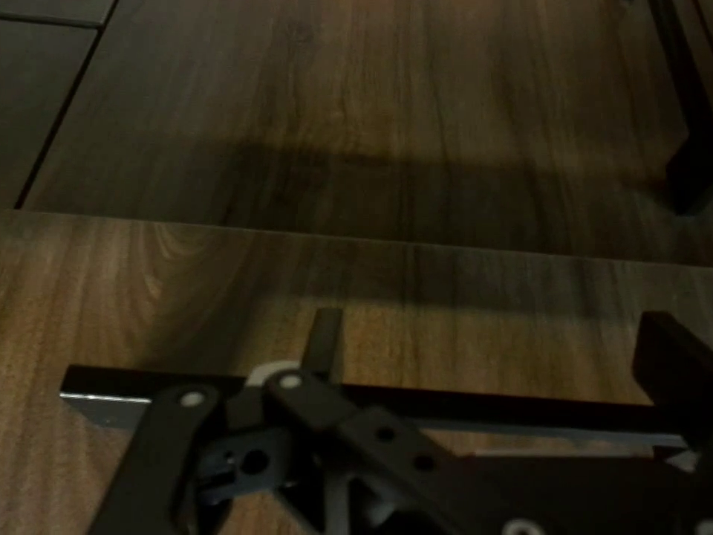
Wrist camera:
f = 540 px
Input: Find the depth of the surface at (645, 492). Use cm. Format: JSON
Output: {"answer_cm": 8.5}
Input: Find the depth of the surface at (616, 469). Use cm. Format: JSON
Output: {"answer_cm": 9.0}
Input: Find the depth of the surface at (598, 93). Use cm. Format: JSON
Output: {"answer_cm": 34.3}
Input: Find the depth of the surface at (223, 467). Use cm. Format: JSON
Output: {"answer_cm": 11.3}
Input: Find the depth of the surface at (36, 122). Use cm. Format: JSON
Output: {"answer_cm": 30.7}
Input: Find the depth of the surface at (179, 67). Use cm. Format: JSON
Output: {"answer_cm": 33.3}
